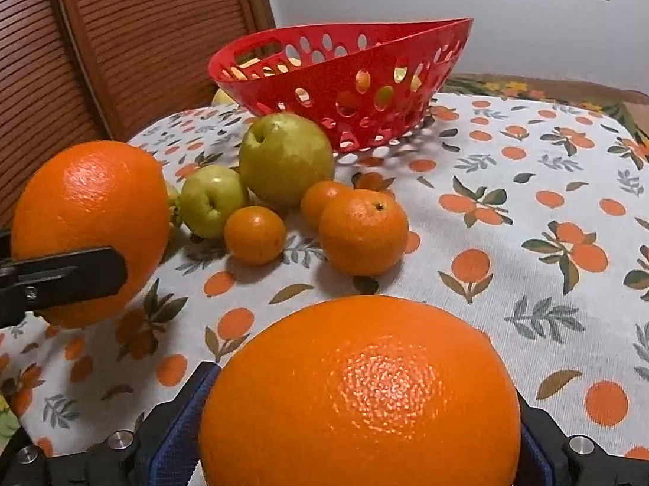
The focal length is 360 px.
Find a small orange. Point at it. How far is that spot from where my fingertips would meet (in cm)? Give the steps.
Where the fingertips would meet: pixel (353, 368), depth: about 12.9 cm
Small orange: pixel (253, 235), depth: about 19.8 cm
Ahead = object depth - fingertip depth = 19.8 - 12.9 = 6.9 cm
Right of the fingertips: about -5.5 cm
Down from the fingertips: about -5.5 cm
Total distance = sqrt(ahead^2 + right^2 + down^2) = sqrt(6.9^2 + (-5.5)^2 + (-5.5)^2) = 10.4 cm
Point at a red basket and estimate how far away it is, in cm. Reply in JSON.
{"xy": [361, 80], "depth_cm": 22.6}
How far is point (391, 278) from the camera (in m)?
0.192
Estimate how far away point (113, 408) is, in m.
0.155
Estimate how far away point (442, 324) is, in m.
0.079
